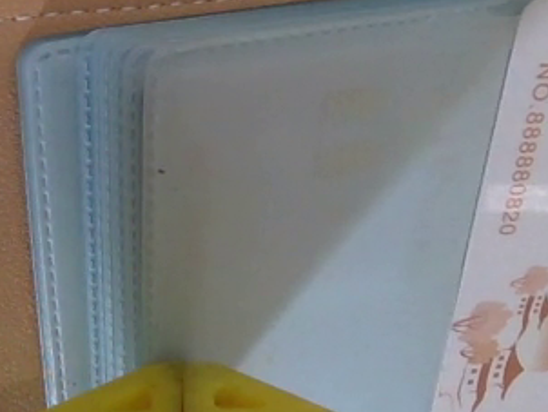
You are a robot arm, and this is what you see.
### Is the distance from the camera to pixel (115, 31) smaller than the distance from the camera to pixel (398, 363)?
Yes.

### How far would I have to move to get from pixel (398, 363) to pixel (547, 273) in a straight line in cm?
Approx. 2.8 cm.

### What is the depth value of pixel (528, 68) in cm?
Approx. 10.3 cm.

### Depth check: which is nearer the camera, pixel (205, 287) or pixel (547, 273)?
Pixel (205, 287).

### For this image, determine the depth of pixel (376, 2). Use cm.
Approx. 9.3 cm.

### Tell me how far into the scene pixel (532, 242) sits, measured from the camera. Use cm.
Approx. 11.8 cm.

### distance pixel (205, 287) and pixel (115, 31)
Use cm.
Approx. 3.5 cm.

